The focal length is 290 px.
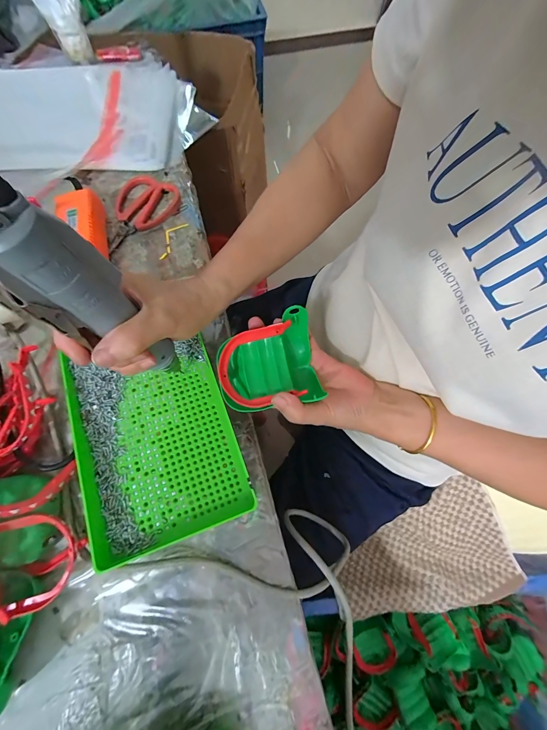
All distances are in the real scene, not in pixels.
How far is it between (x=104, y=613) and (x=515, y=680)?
86.1 centimetres

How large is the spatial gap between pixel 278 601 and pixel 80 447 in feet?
0.805

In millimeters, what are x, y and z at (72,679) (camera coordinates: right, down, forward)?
(-174, 272, 254)

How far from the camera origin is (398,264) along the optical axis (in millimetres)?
229

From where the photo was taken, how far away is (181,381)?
0.336 m

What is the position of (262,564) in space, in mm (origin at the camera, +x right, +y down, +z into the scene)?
(-11, 197, 289)

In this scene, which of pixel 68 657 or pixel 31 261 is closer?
pixel 31 261

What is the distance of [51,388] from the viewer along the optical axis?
344mm

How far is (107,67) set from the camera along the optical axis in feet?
1.797

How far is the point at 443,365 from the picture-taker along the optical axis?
0.735 ft

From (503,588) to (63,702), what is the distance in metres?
0.644

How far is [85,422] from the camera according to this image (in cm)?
30.6

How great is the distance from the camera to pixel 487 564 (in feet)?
1.739

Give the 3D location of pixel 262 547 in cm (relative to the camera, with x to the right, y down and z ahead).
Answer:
(-1.1, 18.3, 29.5)

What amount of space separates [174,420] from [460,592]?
0.575 metres

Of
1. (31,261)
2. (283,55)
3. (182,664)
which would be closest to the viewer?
(31,261)

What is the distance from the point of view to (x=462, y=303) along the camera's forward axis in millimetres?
202

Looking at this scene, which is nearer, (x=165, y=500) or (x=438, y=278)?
(x=438, y=278)

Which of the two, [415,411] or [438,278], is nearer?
[438,278]

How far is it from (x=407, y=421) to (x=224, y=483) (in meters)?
0.198

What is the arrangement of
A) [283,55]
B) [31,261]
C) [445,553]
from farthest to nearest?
[283,55], [445,553], [31,261]

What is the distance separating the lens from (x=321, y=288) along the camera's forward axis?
38.9 cm

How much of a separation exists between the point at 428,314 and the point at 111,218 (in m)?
0.449
